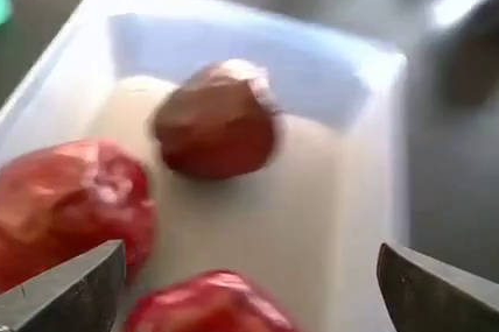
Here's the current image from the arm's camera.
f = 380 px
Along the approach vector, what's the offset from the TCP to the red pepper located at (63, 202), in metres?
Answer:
0.024 metres
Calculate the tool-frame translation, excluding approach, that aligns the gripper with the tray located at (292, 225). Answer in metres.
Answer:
Right: 0.035 metres, down: 0.033 metres
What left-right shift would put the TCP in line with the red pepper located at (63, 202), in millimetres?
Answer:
Left: 61 millimetres
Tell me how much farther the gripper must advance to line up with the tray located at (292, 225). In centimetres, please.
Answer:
10.4 centimetres
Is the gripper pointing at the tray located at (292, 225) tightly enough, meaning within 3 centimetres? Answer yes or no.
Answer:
No
